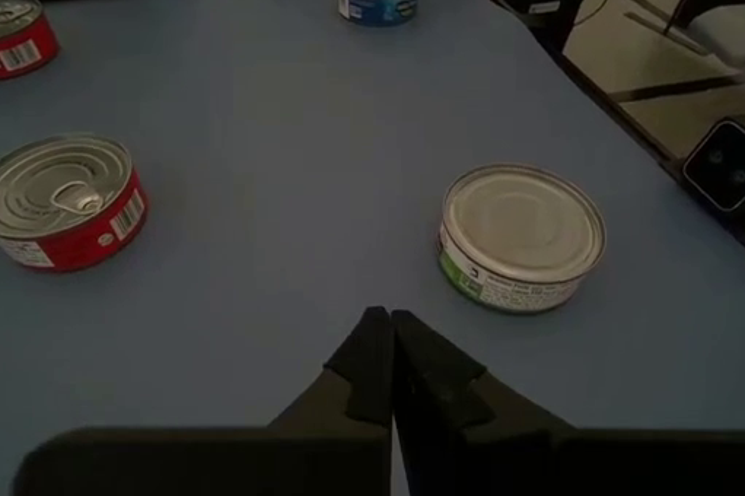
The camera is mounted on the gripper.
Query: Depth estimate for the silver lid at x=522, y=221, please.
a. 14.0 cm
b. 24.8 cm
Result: b
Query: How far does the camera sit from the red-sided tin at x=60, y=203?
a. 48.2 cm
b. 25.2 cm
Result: b
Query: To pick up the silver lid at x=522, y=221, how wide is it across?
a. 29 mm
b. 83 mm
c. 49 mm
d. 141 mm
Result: b
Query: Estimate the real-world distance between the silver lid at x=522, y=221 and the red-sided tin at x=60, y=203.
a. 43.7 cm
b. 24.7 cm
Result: b
